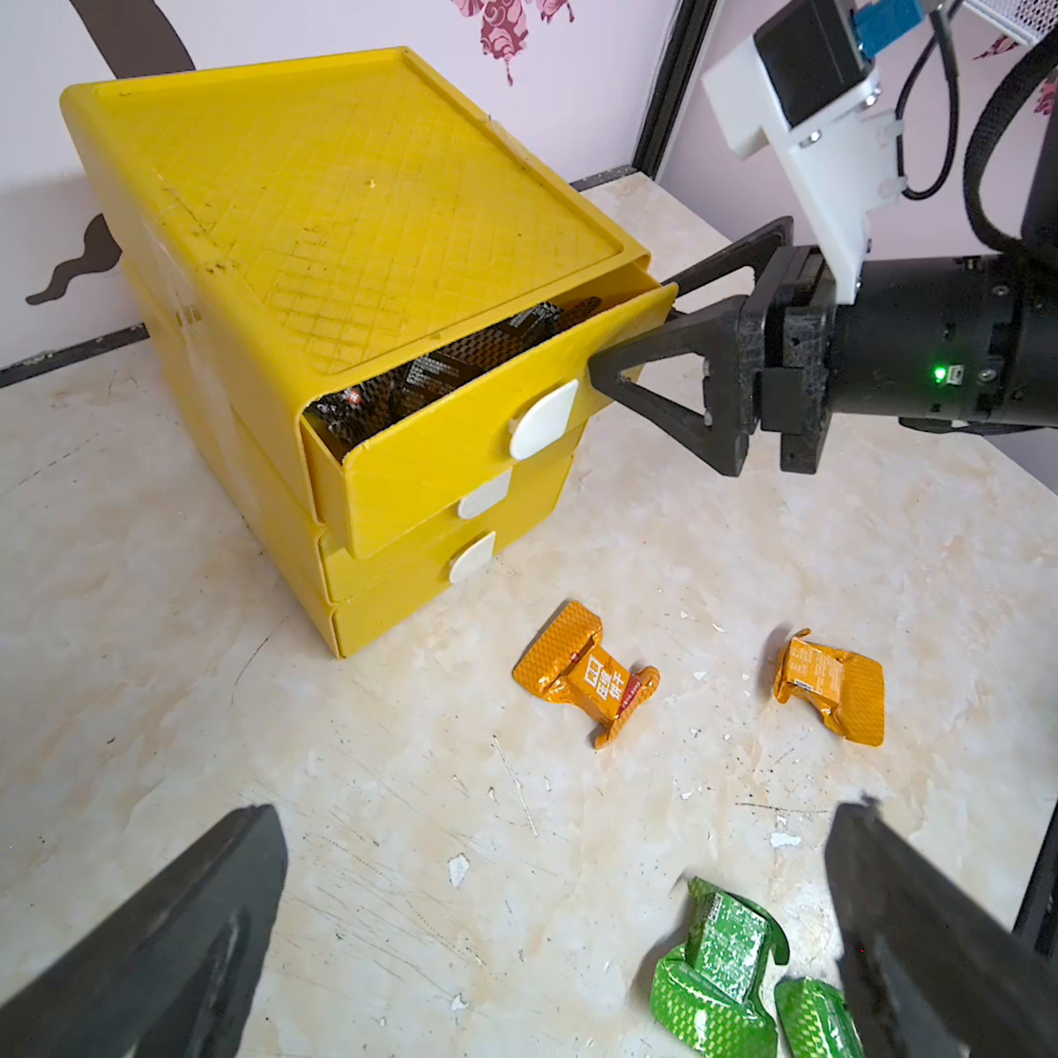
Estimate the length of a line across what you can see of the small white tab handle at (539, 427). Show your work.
Real size ≈ 4.3 cm
Opposite edges: (511, 453), (577, 393)
Size in pixels = √((577 - 511)² + (453 - 393)²) = 89 px
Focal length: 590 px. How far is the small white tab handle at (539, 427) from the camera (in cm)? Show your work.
Depth = focal length · real size / size in pixels = 590 · 4.3 / 89 = 28.5 cm
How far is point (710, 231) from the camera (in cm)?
76.4
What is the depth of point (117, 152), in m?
0.24
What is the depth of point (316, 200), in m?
0.26
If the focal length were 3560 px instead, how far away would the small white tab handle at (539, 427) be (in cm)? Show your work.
Depth = focal length · real size / size in pixels = 3560 · 4.3 / 89 = 172.0 cm
